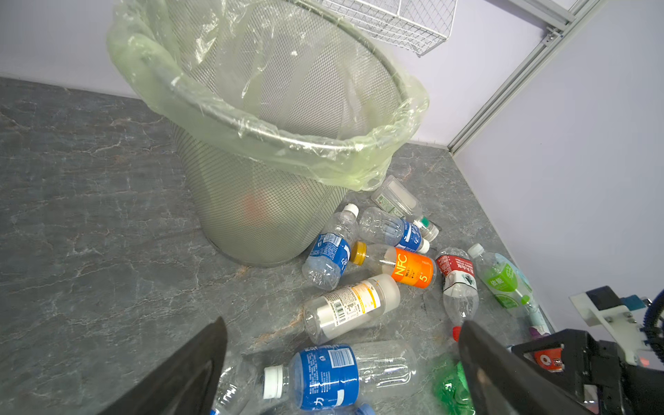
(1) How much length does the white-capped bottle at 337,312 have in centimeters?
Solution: 16.1 cm.
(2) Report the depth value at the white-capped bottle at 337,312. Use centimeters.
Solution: 33.8 cm.
